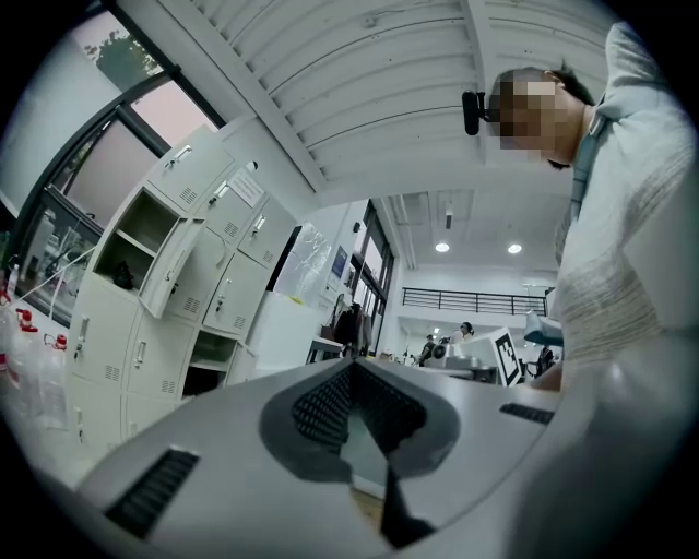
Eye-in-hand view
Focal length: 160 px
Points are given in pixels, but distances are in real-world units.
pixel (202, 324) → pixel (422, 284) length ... 21.7ft
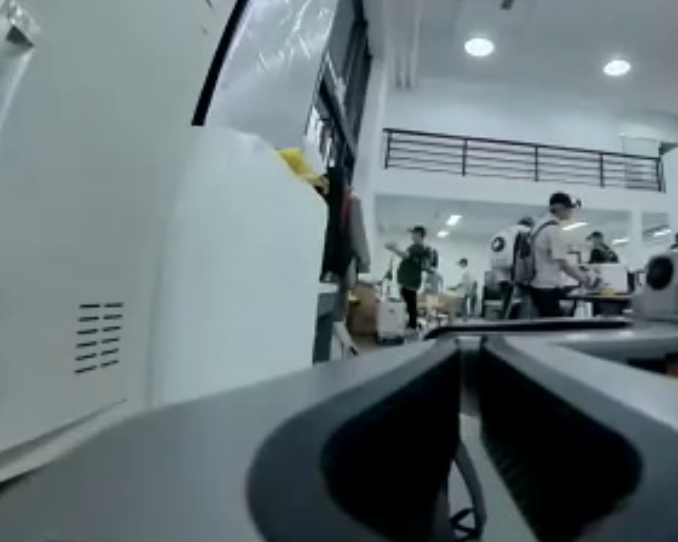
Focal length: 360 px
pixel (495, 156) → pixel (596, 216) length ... 7.1ft
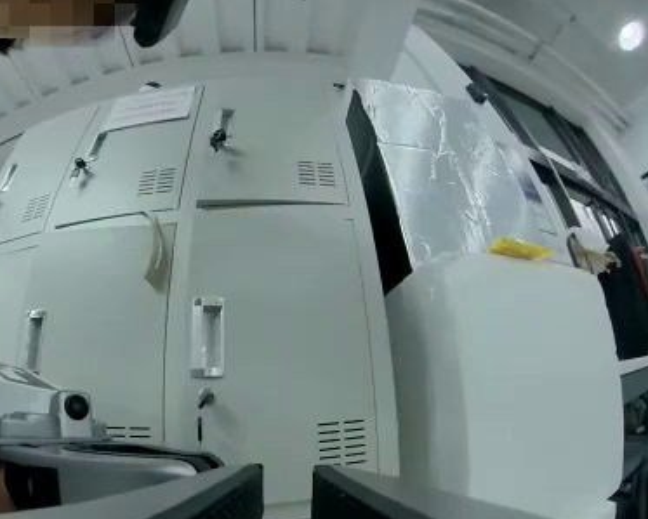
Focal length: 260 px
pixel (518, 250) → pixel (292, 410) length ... 1.5ft
